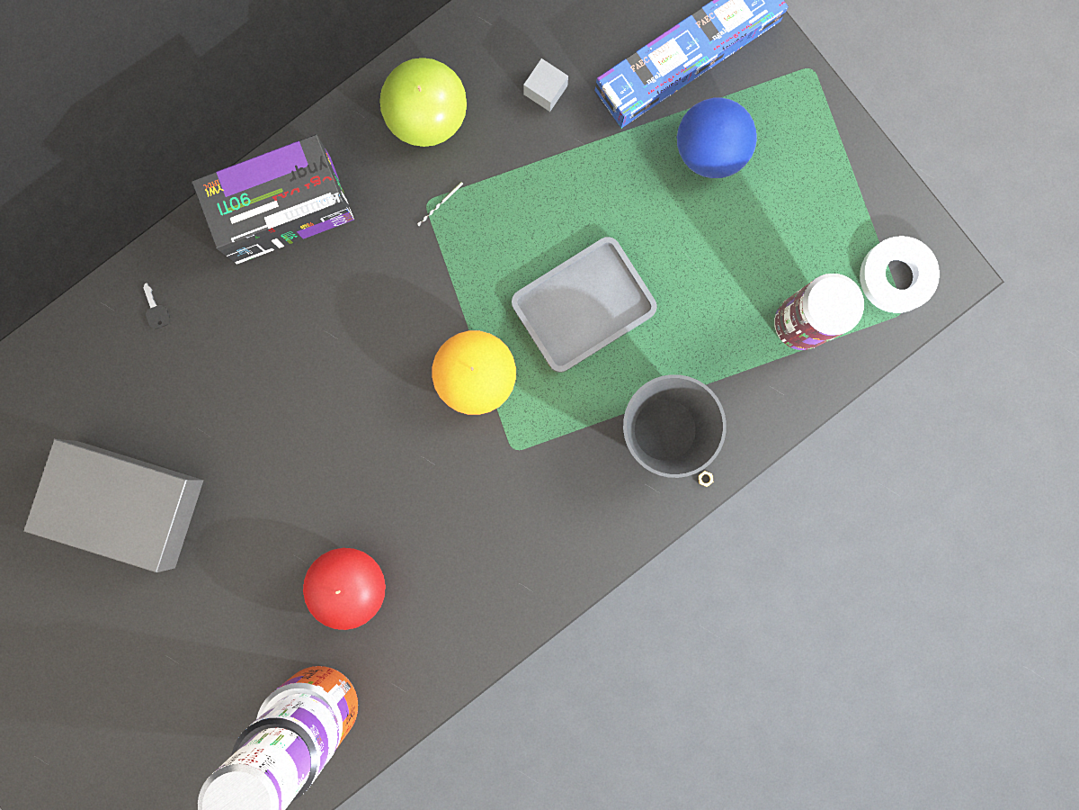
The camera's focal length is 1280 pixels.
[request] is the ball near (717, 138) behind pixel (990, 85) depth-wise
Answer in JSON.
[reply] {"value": false}
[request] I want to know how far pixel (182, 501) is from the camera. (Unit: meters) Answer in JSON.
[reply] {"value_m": 1.16}
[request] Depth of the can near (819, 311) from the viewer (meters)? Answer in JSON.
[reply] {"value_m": 1.09}
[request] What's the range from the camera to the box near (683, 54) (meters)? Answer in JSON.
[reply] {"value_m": 1.20}
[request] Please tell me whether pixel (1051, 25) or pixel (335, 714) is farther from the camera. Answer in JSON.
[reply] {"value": "pixel (1051, 25)"}
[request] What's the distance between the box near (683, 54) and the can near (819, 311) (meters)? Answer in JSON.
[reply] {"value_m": 0.29}
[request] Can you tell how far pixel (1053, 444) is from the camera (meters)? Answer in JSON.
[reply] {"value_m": 1.89}
